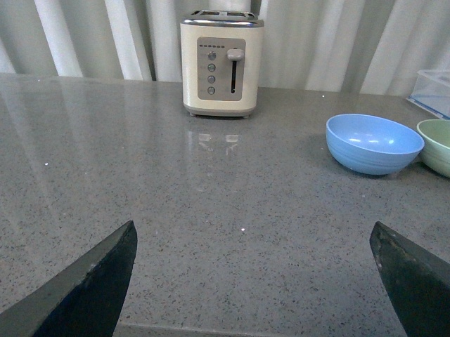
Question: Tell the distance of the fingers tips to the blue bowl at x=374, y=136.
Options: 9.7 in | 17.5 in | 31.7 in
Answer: 17.5 in

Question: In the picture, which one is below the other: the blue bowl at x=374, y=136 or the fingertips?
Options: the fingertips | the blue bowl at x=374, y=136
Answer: the fingertips

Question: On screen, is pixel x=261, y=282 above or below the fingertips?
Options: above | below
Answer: below

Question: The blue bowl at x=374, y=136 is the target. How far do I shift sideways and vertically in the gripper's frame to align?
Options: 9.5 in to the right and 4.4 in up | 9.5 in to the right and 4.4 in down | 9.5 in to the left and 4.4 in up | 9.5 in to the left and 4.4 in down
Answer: 9.5 in to the right and 4.4 in down

